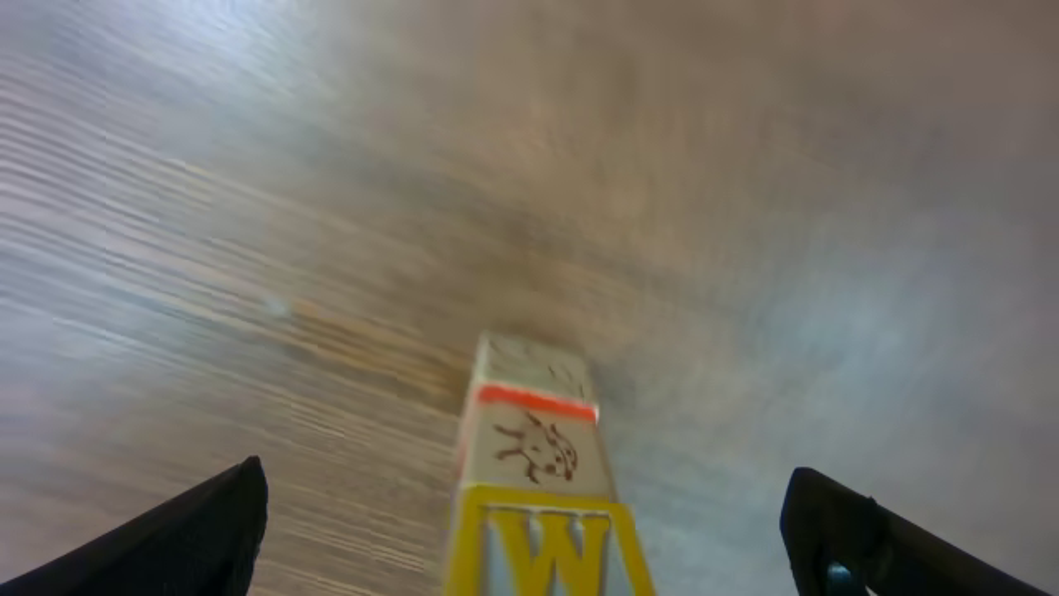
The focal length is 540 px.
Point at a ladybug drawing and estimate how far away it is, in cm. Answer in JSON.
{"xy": [546, 447], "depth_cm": 11.5}
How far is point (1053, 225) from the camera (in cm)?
14.3
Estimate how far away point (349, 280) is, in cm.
14.5
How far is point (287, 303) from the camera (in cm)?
14.6
